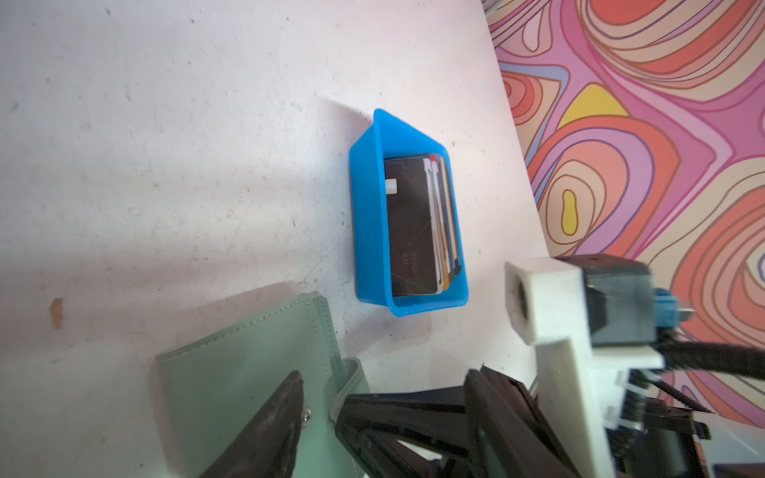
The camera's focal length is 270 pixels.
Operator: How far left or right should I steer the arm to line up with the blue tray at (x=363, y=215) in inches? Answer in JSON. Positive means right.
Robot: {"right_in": -0.5}
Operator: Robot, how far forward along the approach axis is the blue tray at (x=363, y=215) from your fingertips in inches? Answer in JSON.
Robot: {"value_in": 4.3}
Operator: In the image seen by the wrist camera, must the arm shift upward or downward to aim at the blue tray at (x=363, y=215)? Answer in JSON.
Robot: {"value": "up"}
